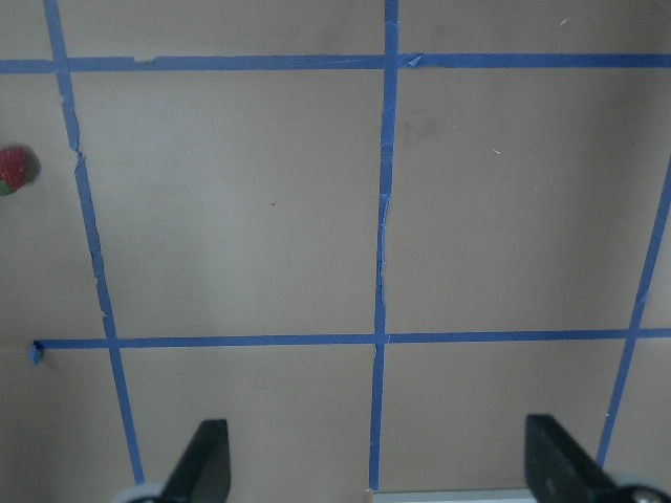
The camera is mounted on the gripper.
> Robot, how far are your fingertips from the red strawberry at [13, 157], in cm? Digits only.
35.4
